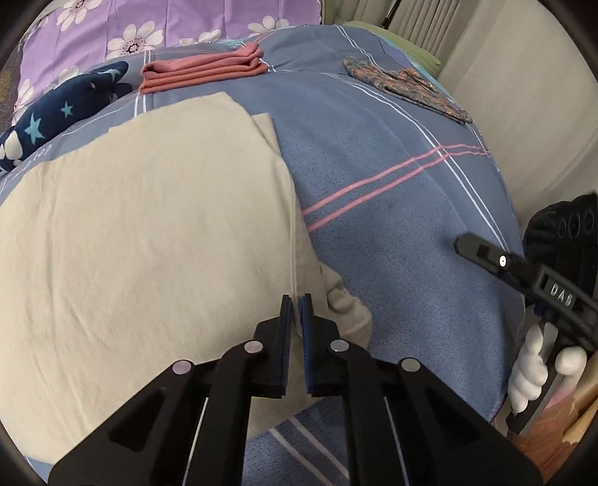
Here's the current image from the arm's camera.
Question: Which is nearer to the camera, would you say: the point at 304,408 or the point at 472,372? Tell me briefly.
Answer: Should be the point at 304,408.

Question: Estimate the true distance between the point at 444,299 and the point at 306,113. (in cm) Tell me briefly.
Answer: approx 23.6 cm

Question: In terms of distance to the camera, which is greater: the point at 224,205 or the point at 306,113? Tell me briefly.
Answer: the point at 306,113

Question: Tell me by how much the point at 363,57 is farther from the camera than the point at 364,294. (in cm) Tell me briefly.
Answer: 33.0 cm, approximately.

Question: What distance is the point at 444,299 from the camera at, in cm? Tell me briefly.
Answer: Around 16.7 cm.

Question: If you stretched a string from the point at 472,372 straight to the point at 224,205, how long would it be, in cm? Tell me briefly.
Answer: They're about 25.6 cm apart.

